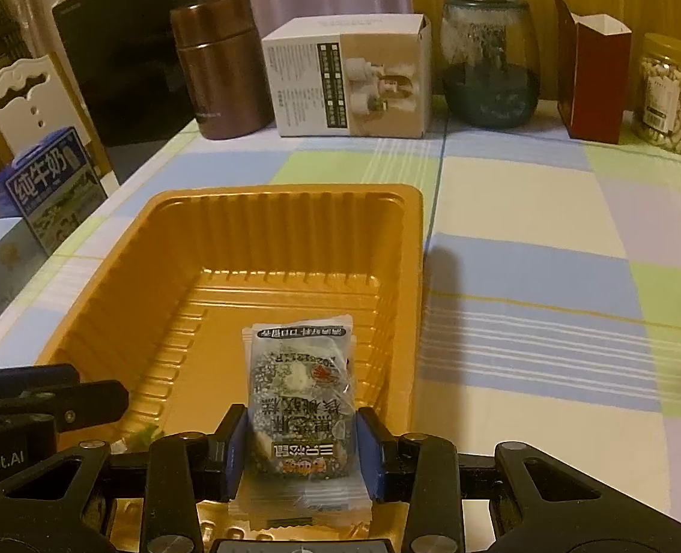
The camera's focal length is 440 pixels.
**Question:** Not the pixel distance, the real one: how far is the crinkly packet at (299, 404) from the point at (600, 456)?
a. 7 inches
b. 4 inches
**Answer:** a. 7 inches

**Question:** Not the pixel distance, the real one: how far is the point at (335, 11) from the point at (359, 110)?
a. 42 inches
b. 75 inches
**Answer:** a. 42 inches

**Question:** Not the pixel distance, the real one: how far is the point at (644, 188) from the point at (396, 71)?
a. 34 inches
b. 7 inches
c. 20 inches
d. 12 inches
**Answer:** d. 12 inches

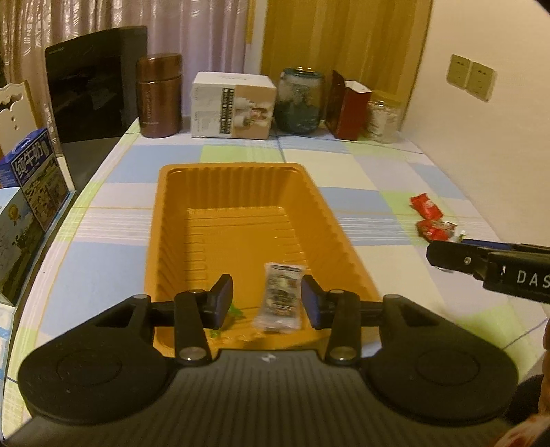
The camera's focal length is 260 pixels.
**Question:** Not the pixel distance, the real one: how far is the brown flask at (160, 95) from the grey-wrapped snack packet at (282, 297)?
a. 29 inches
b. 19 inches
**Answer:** b. 19 inches

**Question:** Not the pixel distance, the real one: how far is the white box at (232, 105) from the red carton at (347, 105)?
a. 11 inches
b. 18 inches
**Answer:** a. 11 inches

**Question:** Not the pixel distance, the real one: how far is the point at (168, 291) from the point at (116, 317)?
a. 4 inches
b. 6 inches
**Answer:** b. 6 inches

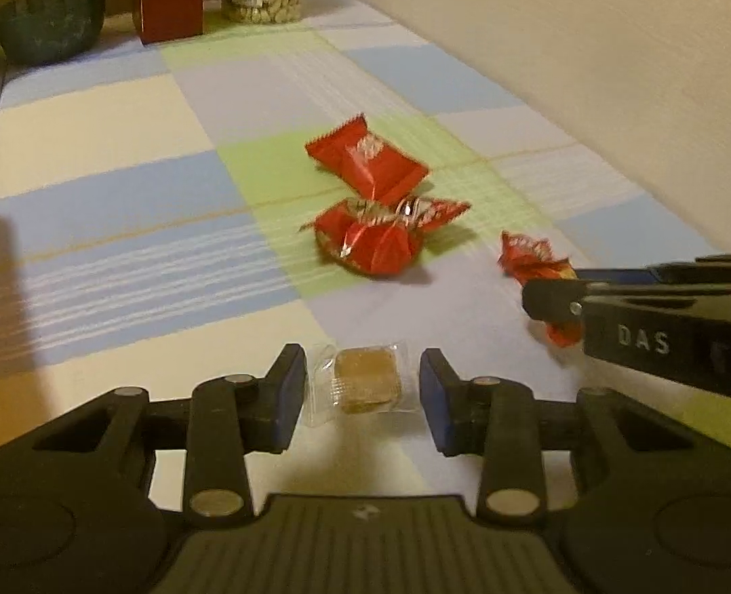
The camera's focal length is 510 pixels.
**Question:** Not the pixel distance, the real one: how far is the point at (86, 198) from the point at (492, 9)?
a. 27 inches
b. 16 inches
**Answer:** b. 16 inches

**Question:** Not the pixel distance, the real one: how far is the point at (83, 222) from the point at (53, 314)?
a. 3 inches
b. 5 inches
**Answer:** a. 3 inches

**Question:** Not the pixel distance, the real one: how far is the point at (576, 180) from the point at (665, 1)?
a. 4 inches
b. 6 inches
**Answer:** b. 6 inches

